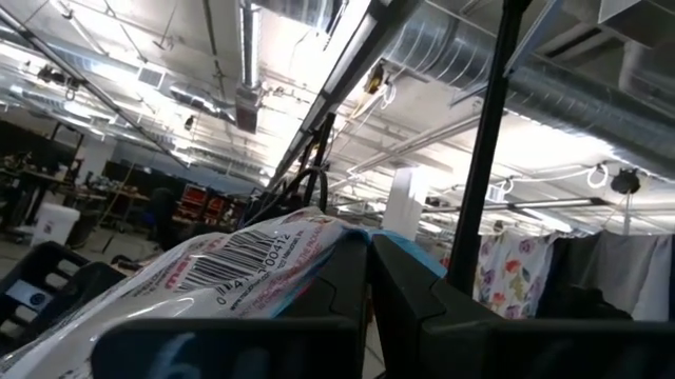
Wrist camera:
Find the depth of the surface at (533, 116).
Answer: 2.49 m
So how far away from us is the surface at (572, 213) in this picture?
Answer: 4.55 m
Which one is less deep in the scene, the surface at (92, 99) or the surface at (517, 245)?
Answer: The surface at (517, 245)
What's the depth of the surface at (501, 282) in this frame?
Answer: 3.21 m
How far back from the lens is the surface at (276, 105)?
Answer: 4.64 m
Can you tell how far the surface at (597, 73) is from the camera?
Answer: 2.58 m
